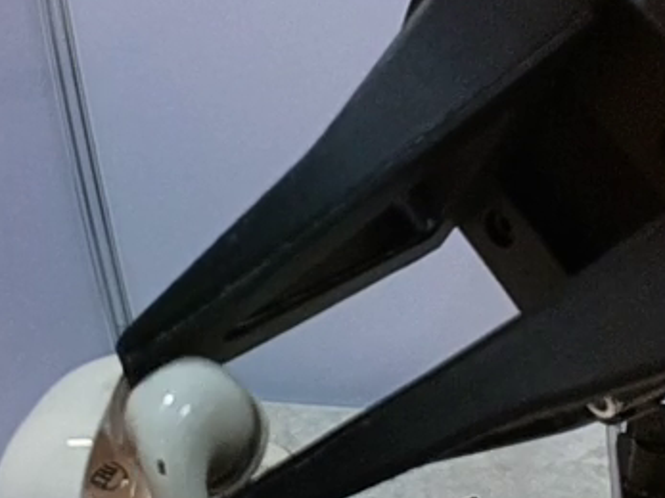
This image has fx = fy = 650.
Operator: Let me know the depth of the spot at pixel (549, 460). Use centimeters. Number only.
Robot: 69.4
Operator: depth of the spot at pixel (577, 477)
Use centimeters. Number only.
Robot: 65.7
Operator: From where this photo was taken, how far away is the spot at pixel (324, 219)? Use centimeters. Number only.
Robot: 7.3
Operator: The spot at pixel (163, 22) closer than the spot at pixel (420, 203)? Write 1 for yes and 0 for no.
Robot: 0
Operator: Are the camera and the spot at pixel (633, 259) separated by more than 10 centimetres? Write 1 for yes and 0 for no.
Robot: 0
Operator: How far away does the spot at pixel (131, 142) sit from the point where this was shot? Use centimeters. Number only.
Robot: 92.0
